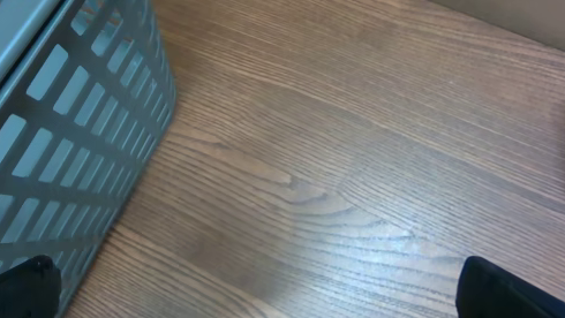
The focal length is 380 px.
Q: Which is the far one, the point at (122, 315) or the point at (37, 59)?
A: The point at (122, 315)
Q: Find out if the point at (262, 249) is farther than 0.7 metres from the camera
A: No
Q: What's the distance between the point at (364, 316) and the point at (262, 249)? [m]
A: Around 0.114 metres
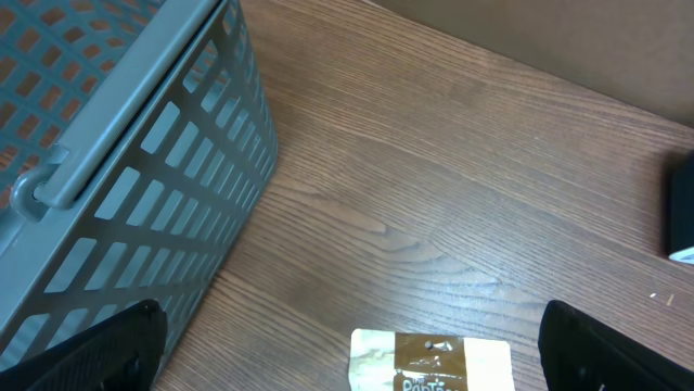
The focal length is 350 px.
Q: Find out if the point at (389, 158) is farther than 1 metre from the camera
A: No
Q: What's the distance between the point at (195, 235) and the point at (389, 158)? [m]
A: Around 0.230 metres
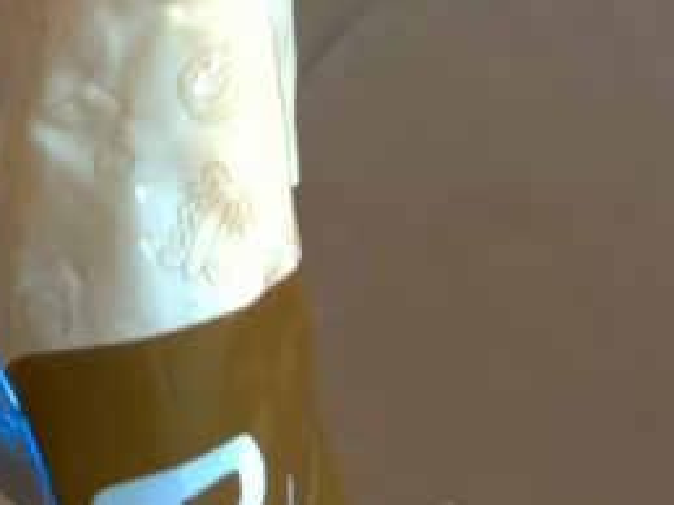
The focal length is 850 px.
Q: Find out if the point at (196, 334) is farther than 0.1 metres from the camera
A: No
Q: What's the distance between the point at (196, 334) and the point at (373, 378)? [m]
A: Around 0.250 metres
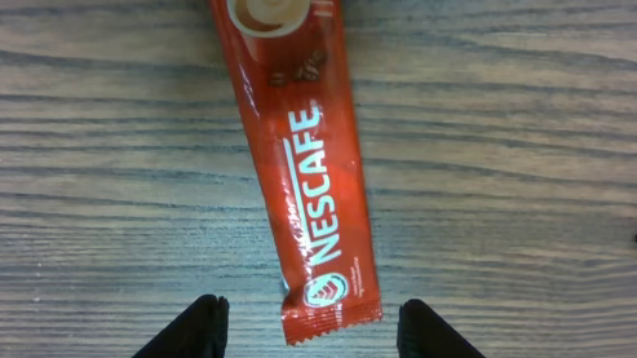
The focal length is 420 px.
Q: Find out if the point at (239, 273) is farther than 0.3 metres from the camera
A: No
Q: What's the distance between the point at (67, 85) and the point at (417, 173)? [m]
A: Around 0.098 metres
